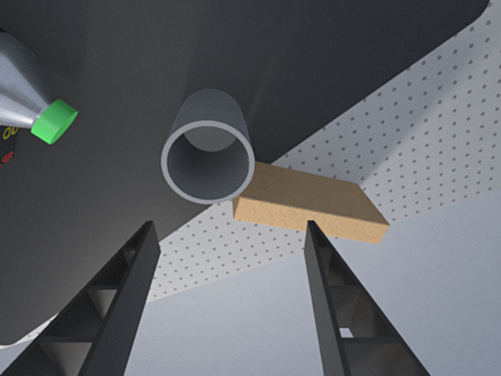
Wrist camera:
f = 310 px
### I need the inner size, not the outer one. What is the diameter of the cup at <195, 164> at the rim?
50 millimeters.

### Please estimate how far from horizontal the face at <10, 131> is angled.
90°.

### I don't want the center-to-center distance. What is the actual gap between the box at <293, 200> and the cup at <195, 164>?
11 millimeters.

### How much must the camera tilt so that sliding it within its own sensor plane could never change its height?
31°.

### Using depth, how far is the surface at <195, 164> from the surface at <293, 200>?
80 millimeters.

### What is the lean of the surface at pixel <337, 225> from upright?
90°.

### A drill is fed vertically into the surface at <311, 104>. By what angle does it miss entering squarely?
0°.

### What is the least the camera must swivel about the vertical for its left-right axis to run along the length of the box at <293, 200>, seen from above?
16°.

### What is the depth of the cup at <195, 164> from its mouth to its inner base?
76 millimeters.

